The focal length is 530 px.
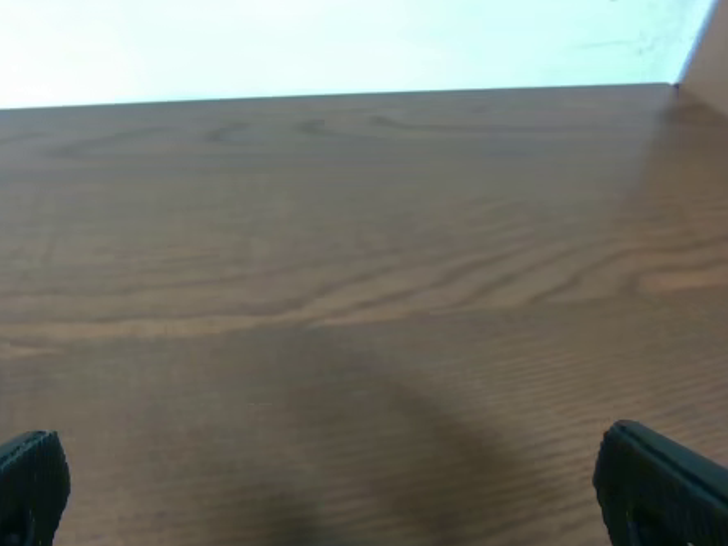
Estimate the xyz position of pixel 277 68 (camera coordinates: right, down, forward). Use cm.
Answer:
(-9.1, -21.5, 55.2)

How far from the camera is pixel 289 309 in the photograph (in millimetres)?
328

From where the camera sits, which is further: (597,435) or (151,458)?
(597,435)

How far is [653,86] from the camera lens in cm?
67.1

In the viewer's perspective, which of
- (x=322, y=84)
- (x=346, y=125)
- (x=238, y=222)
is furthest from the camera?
(x=322, y=84)

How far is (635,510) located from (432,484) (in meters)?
0.174

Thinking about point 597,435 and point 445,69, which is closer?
point 597,435

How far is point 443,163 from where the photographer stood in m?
0.486

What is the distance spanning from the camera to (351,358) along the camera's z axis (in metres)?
0.303

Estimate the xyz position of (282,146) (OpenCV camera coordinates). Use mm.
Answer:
(-76, -117, 491)

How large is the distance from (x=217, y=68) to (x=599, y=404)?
46.1cm

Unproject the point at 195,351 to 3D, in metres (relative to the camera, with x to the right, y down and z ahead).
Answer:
(-0.096, 0.045, 0.296)

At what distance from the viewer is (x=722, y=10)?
618mm

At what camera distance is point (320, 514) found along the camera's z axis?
23.2cm

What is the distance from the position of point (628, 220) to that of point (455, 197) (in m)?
0.135

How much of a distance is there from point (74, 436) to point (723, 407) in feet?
1.106

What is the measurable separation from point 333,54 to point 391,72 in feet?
0.225

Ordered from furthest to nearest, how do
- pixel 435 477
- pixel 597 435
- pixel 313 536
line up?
1. pixel 597 435
2. pixel 435 477
3. pixel 313 536

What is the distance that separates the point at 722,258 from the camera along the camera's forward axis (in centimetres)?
40.4

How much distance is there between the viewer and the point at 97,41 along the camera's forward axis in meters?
0.484

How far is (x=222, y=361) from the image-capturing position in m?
0.292

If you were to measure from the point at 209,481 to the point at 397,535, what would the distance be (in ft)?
0.288

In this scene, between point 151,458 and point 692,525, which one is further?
point 151,458
